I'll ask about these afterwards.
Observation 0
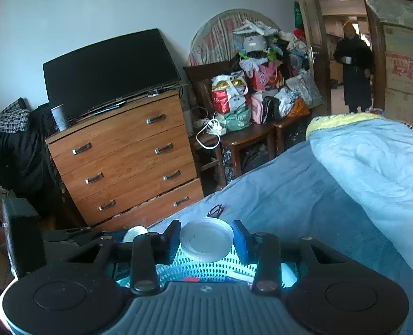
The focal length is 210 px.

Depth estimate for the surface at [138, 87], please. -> approximately 1.240 m
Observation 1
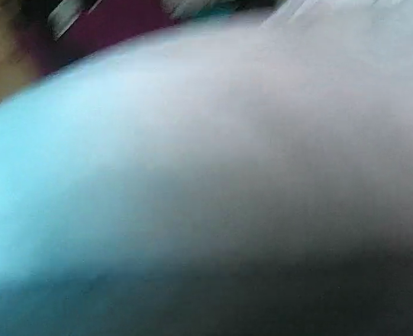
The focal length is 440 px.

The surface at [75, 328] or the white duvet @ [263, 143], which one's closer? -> the surface at [75, 328]
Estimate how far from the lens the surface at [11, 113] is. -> approximately 0.455 m
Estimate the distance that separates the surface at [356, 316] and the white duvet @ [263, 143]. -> approximately 0.159 m
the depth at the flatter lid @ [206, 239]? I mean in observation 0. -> approximately 0.117 m
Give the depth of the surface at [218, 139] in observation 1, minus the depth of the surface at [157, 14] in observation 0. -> -0.928 m
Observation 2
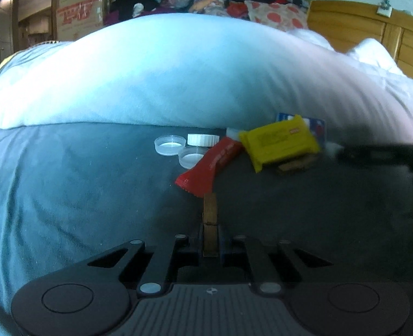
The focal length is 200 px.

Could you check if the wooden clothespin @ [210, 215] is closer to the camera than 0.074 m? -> nope
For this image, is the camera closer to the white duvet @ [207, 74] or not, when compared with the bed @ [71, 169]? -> nope
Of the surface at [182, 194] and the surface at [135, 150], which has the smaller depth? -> the surface at [182, 194]
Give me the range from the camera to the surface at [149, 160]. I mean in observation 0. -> approximately 1.238 m
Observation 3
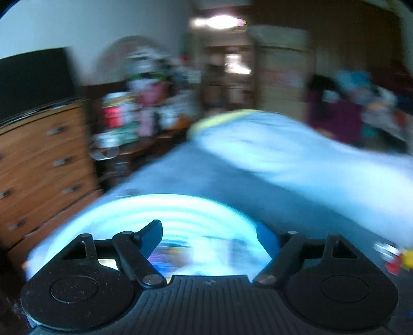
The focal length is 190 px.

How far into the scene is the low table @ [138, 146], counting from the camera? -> approximately 1.459 m
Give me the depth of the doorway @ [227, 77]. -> approximately 2.834 m
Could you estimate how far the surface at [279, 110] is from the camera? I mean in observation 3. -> approximately 1.638 m
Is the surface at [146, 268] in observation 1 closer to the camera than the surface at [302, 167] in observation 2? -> nope
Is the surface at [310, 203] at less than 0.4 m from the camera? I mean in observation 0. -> nope
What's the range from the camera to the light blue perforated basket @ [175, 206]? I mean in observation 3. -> approximately 0.416 m
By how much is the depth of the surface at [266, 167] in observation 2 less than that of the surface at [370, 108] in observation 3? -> 1.040 m
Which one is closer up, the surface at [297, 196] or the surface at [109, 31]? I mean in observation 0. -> the surface at [297, 196]
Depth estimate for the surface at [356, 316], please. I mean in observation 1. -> approximately 0.214 m
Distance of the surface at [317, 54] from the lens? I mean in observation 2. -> approximately 0.272 m
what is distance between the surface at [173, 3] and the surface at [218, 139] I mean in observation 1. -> approximately 1.525 m
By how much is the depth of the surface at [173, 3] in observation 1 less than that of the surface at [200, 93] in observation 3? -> 0.533 m
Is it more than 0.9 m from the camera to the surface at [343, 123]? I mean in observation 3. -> yep
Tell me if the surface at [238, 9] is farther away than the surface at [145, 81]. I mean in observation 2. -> yep
